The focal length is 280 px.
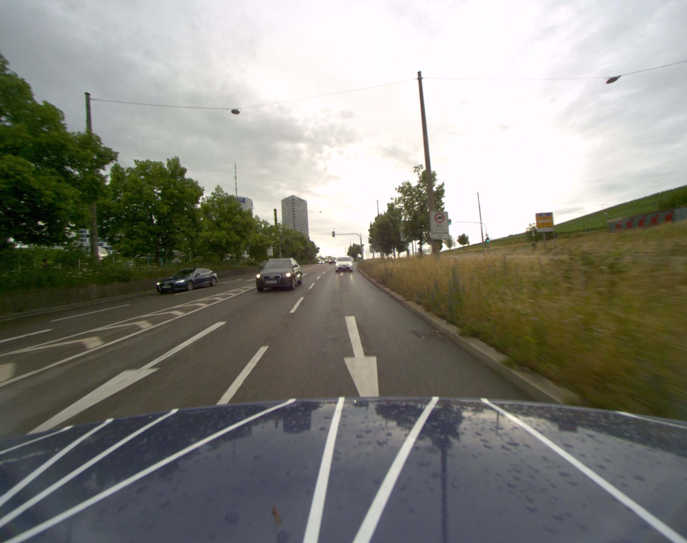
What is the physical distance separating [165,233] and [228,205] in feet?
39.7

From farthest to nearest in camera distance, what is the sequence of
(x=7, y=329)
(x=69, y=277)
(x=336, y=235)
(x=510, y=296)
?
1. (x=336, y=235)
2. (x=69, y=277)
3. (x=7, y=329)
4. (x=510, y=296)

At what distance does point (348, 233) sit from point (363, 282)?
33618 millimetres

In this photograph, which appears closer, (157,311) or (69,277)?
(157,311)

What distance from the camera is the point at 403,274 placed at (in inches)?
501

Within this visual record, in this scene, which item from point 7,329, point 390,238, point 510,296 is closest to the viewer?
point 510,296

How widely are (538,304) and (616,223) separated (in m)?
56.1

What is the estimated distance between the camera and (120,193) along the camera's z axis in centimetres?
1997

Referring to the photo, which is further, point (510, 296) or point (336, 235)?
point (336, 235)

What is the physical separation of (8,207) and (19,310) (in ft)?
13.7

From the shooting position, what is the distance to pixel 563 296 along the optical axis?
5.24 metres

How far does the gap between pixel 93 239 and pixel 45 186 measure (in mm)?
7264

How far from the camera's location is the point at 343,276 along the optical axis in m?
21.6

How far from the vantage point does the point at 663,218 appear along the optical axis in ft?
124

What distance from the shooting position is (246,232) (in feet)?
103

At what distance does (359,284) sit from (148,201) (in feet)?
53.3

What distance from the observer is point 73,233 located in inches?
525

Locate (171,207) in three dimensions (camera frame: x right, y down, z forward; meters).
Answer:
(-13.35, -5.02, 21.33)

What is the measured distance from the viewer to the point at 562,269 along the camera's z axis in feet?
19.4

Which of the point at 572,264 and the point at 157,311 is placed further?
the point at 157,311

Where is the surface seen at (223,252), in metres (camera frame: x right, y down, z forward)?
(-12.29, -1.96, 28.23)

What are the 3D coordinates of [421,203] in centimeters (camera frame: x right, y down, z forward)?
(635, -557, 2239)

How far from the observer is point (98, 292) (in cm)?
1489
